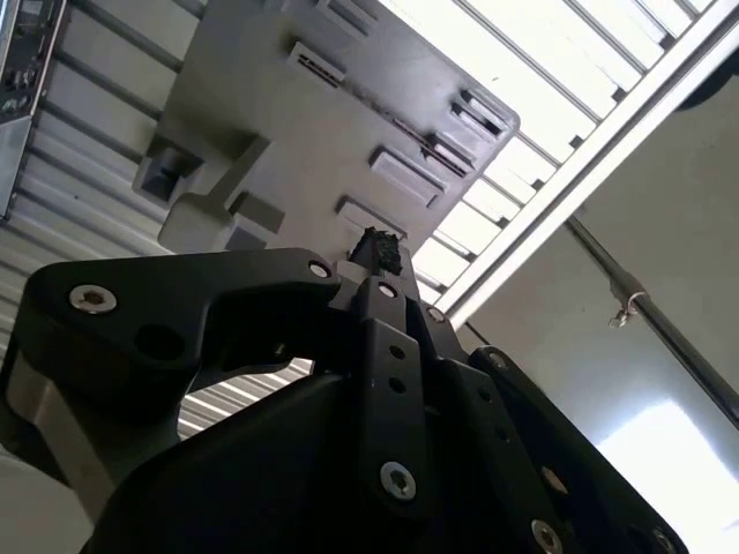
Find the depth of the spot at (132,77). 0.317 meters, roughly.
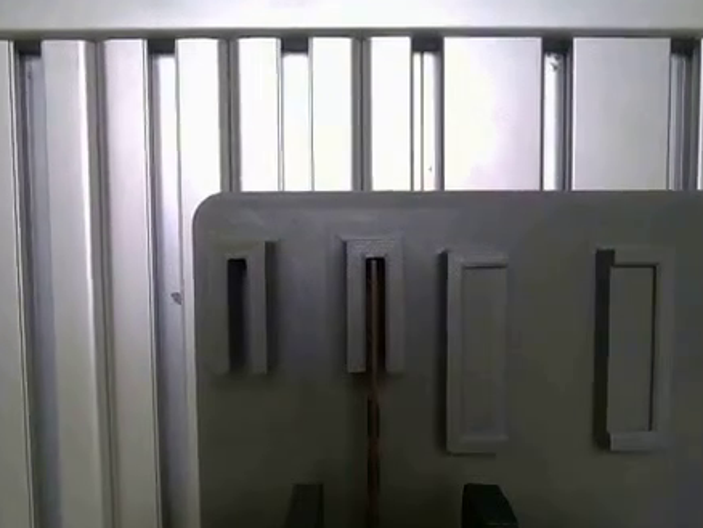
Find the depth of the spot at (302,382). 0.185 meters, roughly.
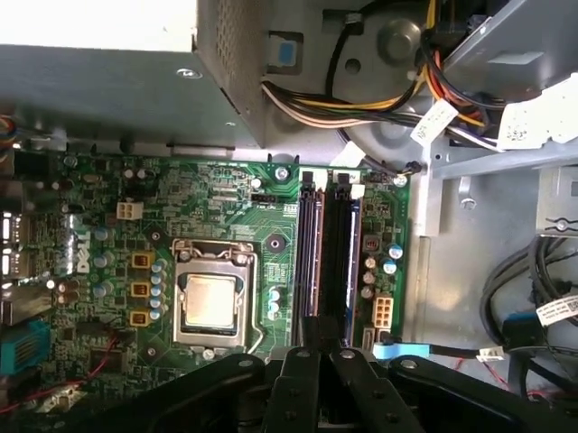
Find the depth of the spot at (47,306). 0.225 meters, roughly.
